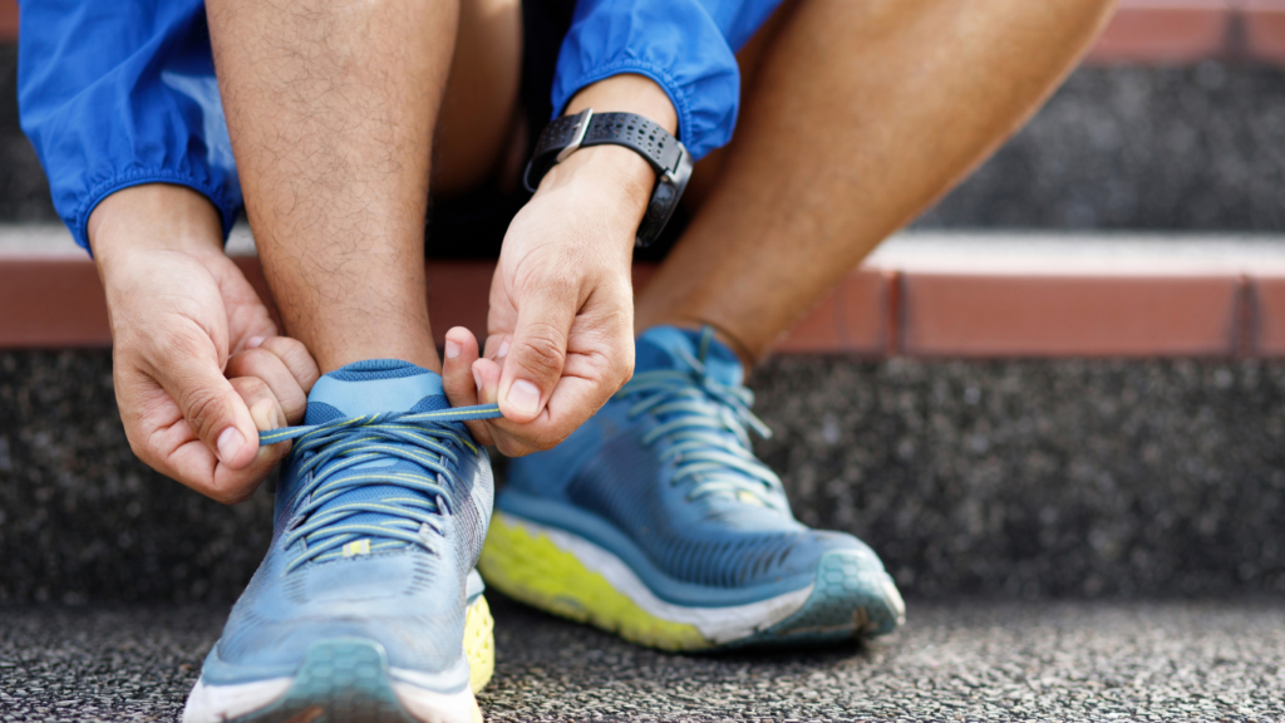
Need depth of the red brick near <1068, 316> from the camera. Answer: 30.9 inches
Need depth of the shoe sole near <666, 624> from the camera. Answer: 25.2 inches
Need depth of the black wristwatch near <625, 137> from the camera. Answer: 22.7 inches
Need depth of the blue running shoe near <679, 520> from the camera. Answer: 25.8 inches
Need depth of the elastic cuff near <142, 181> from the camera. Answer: 23.5 inches
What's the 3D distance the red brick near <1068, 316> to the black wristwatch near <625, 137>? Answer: 13.6 inches
